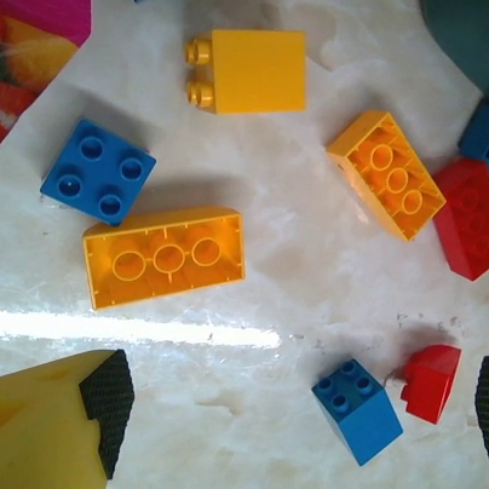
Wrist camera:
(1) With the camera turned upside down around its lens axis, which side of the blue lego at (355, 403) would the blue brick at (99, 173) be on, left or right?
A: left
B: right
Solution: B
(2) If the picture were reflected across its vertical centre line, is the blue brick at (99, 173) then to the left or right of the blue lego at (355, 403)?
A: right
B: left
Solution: A
